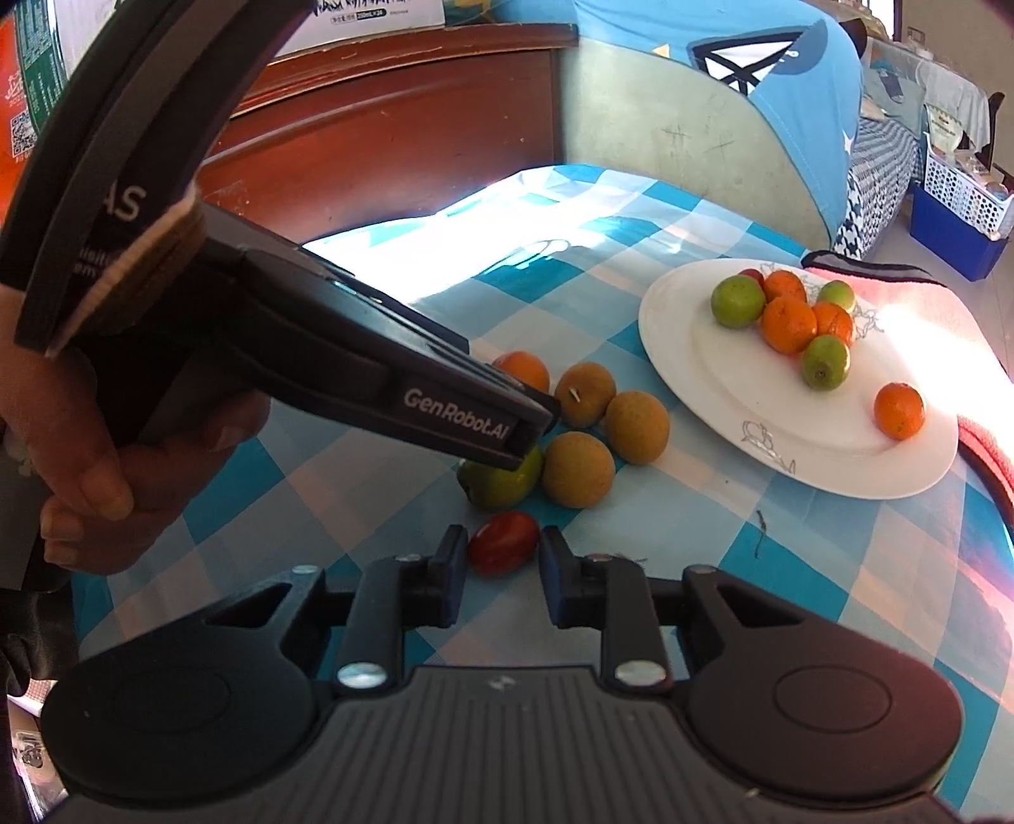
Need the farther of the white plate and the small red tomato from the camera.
white plate
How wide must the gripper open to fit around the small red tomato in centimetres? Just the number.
2.7
